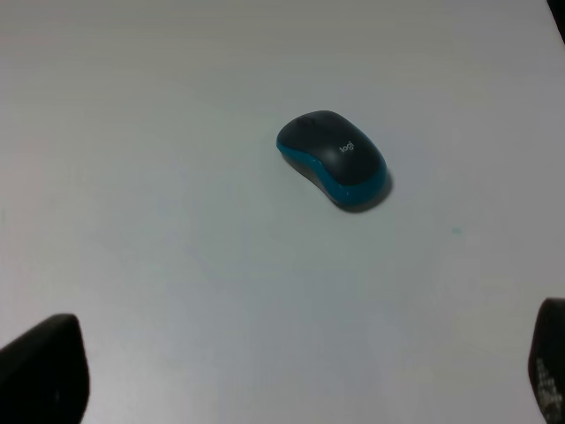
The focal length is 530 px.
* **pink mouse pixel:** pink mouse not visible
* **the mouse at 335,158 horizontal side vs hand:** right
